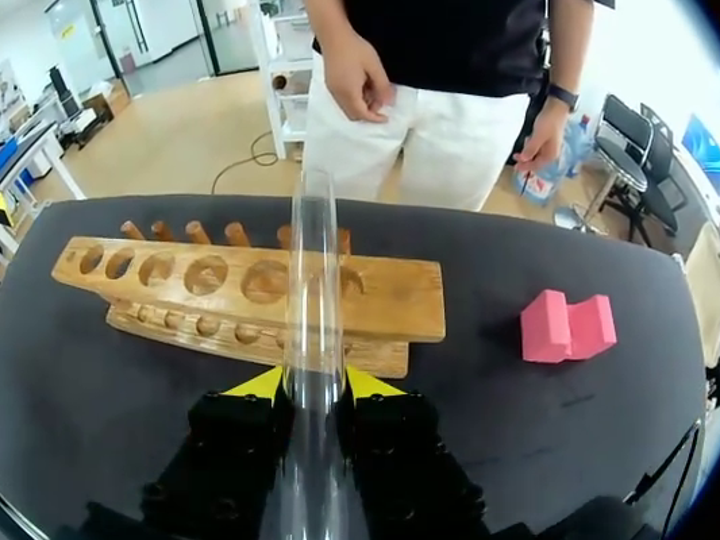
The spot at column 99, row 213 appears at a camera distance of 24 cm.
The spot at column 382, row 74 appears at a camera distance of 28 cm.
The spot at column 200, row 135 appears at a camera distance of 169 cm.
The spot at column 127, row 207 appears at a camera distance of 25 cm.
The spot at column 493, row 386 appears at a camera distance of 17 cm.
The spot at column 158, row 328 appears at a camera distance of 17 cm.
